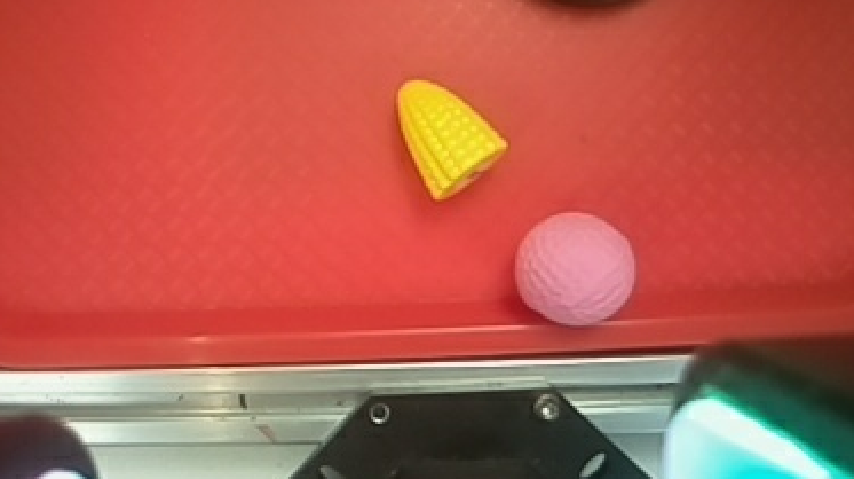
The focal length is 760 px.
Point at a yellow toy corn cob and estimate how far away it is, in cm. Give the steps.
Location: (454, 145)
Edge pixels: (411, 154), (469, 106)
Size in the image = sqrt((469 - 411)**2 + (154 - 106)**2) = 75 px
True size ~ 2.8 cm
Depth = focal length * true size / size in the image = 760 * 2.8 / 75 = 28.4 cm
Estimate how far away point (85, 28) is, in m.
0.292
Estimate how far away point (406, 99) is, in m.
0.284
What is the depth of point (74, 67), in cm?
29.2
